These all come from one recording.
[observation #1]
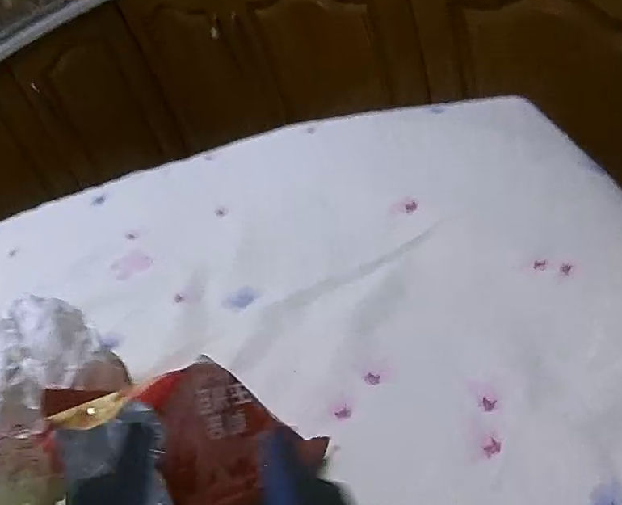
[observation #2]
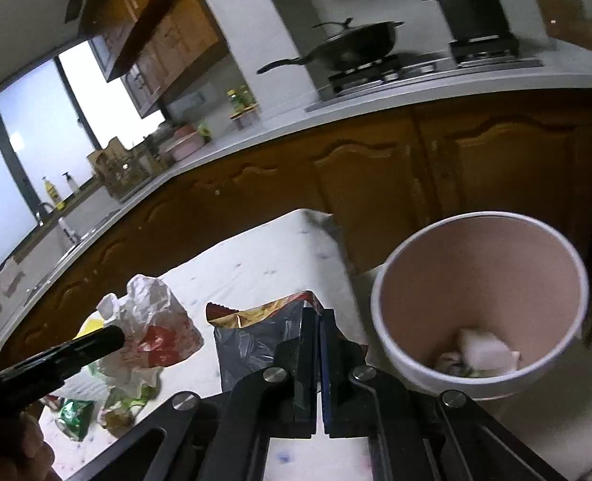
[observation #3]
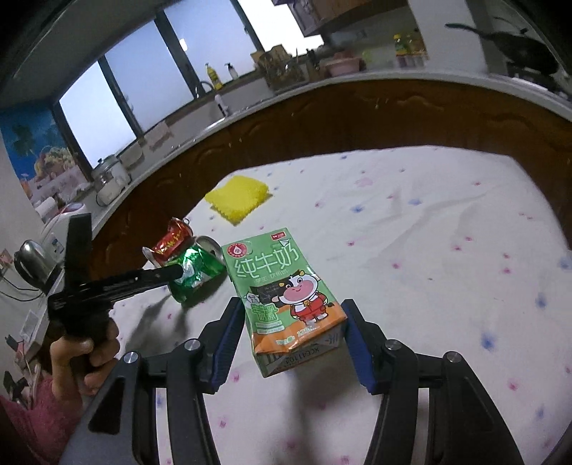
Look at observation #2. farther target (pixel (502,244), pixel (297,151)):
pixel (297,151)
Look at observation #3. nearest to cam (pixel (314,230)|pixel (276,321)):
pixel (276,321)
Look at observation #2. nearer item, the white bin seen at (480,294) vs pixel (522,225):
pixel (522,225)
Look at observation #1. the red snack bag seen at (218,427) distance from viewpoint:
13.2cm
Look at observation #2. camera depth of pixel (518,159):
50.4cm
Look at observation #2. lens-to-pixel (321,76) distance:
104.3cm
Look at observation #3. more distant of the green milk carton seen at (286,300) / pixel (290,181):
pixel (290,181)
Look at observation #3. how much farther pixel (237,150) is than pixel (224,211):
82.9cm
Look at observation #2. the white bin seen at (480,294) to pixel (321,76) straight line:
104.0cm
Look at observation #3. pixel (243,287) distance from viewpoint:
11.8cm
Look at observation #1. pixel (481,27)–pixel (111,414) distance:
70.4cm
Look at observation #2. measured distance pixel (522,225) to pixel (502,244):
3.8cm
